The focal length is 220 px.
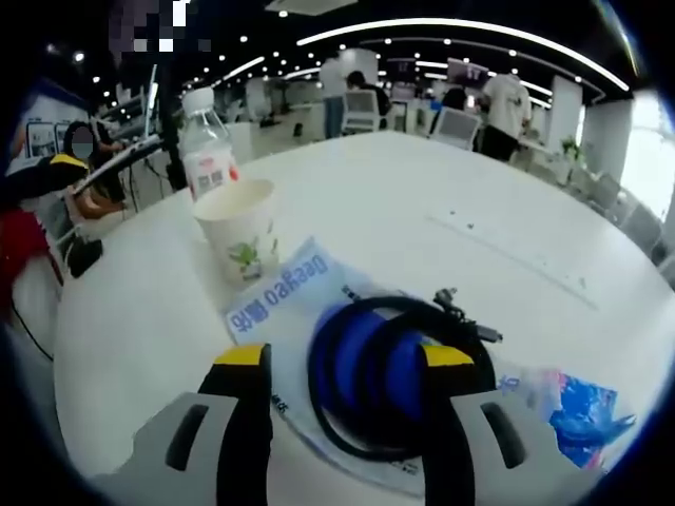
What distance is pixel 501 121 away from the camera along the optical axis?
1.488m

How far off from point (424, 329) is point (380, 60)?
20.068 ft

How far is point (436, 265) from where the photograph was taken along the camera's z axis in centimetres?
20.6

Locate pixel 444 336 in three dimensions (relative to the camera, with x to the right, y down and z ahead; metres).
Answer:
(0.069, 0.059, 0.131)

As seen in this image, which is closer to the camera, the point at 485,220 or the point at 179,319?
the point at 179,319

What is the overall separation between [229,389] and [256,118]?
19.491 ft

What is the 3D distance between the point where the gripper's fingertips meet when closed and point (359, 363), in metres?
0.014

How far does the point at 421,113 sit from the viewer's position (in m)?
4.042

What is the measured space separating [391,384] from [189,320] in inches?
6.55

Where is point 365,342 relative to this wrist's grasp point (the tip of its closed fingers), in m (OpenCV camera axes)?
(0.003, 0.003, 0.004)

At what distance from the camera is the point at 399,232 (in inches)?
9.85

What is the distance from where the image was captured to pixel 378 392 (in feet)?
0.347

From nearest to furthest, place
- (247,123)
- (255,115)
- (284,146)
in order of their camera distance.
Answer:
(247,123) → (284,146) → (255,115)

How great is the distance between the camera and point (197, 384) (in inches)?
4.39

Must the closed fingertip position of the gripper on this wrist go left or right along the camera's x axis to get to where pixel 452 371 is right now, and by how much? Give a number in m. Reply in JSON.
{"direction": "right", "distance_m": 0.033}

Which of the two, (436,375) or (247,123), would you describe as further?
(247,123)

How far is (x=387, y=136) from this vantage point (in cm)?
75.2

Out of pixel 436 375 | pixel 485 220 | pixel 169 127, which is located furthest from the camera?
pixel 169 127

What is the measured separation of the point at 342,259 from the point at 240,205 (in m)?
0.106

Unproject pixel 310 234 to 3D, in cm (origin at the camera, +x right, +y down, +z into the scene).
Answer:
(-3.5, -1.6, 24.9)

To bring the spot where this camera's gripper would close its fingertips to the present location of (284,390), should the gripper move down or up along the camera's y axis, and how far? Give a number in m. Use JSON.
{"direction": "down", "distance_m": 0.028}

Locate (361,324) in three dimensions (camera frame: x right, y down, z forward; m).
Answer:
(0.013, 0.050, 0.143)

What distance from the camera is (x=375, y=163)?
0.455m

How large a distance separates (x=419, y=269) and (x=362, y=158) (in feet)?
1.199

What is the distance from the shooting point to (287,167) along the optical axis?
17.57 inches

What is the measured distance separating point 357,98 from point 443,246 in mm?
2667
